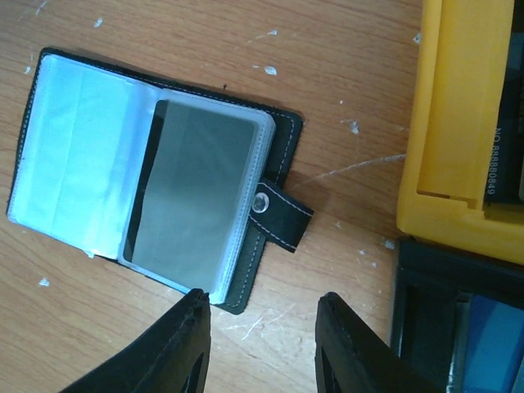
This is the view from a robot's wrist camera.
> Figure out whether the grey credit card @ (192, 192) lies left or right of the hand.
I'd say left.
